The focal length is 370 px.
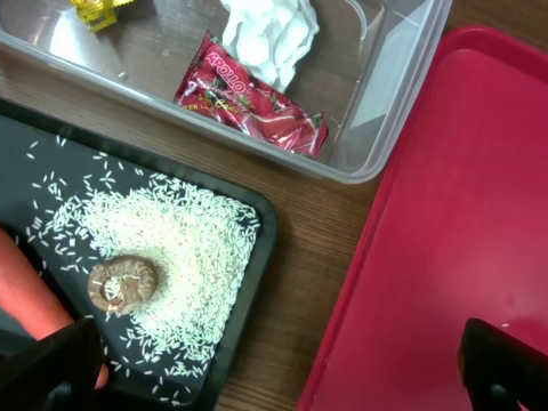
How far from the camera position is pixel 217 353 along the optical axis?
285 millimetres

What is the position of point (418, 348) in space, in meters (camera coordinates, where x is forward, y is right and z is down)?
(0.306, 0.121, 0.120)

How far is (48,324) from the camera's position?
0.257 meters

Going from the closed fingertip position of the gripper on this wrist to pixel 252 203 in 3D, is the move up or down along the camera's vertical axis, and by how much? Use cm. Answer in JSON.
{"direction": "up", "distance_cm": 3.5}

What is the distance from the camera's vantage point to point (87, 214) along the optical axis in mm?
279

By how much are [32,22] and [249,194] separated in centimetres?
20.9

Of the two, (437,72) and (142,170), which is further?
(437,72)

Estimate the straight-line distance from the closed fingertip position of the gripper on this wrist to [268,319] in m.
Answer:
0.209

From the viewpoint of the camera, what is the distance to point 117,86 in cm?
20.9

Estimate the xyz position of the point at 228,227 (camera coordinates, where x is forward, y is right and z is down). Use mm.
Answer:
(290, -35, 17)

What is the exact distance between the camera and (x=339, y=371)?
299mm

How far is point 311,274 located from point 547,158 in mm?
236

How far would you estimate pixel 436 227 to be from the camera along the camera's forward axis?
1.015 feet

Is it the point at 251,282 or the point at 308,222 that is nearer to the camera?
the point at 251,282

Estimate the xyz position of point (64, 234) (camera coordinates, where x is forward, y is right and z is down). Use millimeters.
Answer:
(278, -156, 22)

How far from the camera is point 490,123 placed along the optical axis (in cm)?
31.6

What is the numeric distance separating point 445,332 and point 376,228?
108mm

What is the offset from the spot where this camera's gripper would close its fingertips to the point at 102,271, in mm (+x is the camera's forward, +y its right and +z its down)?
(162, -120, 11)

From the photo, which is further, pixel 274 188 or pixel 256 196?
pixel 274 188

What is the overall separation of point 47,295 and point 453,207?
1.059ft

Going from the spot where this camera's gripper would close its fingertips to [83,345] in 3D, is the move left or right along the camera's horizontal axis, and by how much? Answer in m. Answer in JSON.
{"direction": "left", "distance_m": 0.046}

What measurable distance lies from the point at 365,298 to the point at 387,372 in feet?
0.214

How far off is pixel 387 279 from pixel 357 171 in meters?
0.137

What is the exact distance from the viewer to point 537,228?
0.319 m

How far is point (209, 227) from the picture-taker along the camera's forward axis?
0.946ft
